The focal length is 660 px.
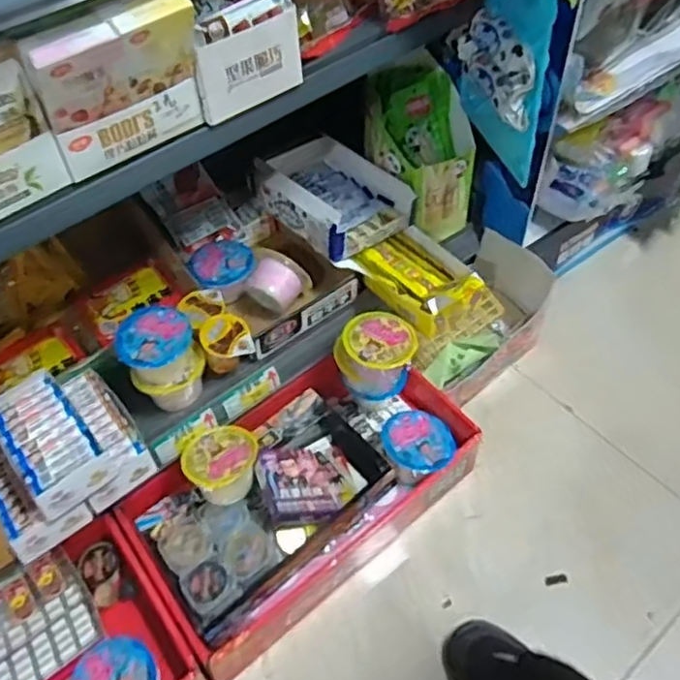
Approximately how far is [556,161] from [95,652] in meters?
0.94

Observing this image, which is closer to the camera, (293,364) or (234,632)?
(234,632)

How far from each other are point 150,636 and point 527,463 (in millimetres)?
570

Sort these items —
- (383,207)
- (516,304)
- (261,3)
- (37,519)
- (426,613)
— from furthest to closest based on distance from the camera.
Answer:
(516,304), (383,207), (426,613), (37,519), (261,3)

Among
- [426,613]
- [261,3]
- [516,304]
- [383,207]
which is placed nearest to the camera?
[261,3]

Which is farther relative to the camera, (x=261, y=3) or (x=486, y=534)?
(x=486, y=534)

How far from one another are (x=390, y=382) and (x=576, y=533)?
0.32m

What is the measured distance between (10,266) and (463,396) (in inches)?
27.48

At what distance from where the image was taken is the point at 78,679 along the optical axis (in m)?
0.76

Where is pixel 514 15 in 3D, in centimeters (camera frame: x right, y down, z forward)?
(20.2, -38.1, 75.1)

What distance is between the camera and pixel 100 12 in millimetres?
506

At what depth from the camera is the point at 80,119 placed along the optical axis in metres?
0.55

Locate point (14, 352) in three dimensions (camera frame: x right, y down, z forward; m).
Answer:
(-0.458, 0.015, 0.900)

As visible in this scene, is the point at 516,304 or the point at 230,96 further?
the point at 516,304

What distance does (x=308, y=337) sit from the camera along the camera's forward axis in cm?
95.2

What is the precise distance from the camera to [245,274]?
0.95 meters

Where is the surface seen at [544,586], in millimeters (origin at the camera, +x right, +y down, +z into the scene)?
(262, 313, 949)

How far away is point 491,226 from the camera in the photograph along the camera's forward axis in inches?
43.13

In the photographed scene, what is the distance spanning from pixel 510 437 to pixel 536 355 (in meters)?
0.16

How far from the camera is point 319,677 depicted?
34.85 inches

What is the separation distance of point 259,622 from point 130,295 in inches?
18.34

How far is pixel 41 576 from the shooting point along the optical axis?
0.82 meters

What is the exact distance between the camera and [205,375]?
34.83 inches
